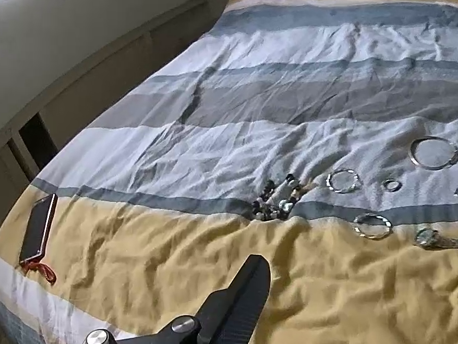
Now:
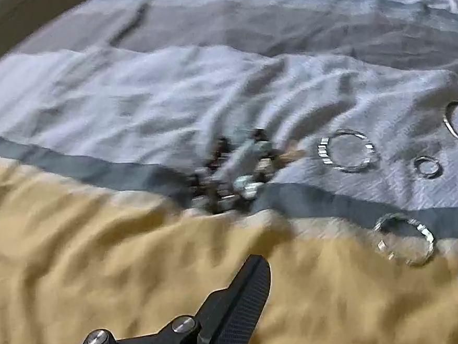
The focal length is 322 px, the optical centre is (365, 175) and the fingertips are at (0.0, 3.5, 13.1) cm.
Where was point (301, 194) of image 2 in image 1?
[314, 207]
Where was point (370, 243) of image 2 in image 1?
[350, 228]
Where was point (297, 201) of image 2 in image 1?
[312, 210]
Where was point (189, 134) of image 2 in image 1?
[249, 180]
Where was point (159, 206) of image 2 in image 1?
[235, 220]
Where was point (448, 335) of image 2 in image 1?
[385, 271]
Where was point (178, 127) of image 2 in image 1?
[241, 176]
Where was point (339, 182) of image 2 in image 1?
[336, 199]
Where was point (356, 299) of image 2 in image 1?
[339, 255]
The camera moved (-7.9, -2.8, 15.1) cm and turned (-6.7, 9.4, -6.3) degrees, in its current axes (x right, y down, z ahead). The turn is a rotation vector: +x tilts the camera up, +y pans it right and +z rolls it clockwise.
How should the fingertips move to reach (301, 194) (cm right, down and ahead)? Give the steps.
Same point in image 1: (314, 207)
Lens distortion: small
Without the rotation = (314, 207) rotated by (6.7, -9.4, 6.3) degrees = (257, 161)
Parallax in x = 257 − 301 = -44 px
Pixels from centre = 257 − 365 = -108 px
Depth = (focal length × move right − pixels from centre × move ahead) / parallax = (322 × (-7.9) − (-108) × 15.1) / (-44) = (-2543.8 − (-1630.8)) / (-44) = -913 / (-44) = 20.8 cm
Right of the camera = (x − centre x) × depth / focal length = (301 − 365) × 20.8 / 322 = -4.1 cm
Down from the camera = (y − centre y) × depth / focal length = (194 − 175) × 20.8 / 322 = 1.2 cm
From the fingertips = (right, down, depth) − fingertips = (-4.1, 1.2, 20.8) − (0.0, 3.5, 13.1) = (-4.1, -2.3, 7.7) cm
Between the fingers? no
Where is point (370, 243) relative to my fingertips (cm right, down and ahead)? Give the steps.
Same point in image 1: (350, 228)
Lens distortion: small
Without the rotation = (350, 228) rotated by (6.7, -9.4, 6.3) degrees = (293, 186)
Parallax in x = 293 − 370 = -77 px
Pixels from centre = 293 − 365 = -72 px
Depth = (focal length × move right − pixels from centre × move ahead) / parallax = (322 × (-7.9) − (-72) × 15.1) / (-77) = (-2543.8 − (-1087.2)) / (-77) = -1456.6 / (-77) = 18.9 cm
Right of the camera = (x − centre x) × depth / focal length = (370 − 365) × 18.9 / 322 = 0.3 cm
Down from the camera = (y − centre y) × depth / focal length = (243 − 175) × 18.9 / 322 = 4.0 cm
From the fingertips = (right, down, depth) − fingertips = (0.3, 4.0, 18.9) − (0.0, 3.5, 13.1) = (0.3, 0.5, 5.8) cm
Between the fingers? no
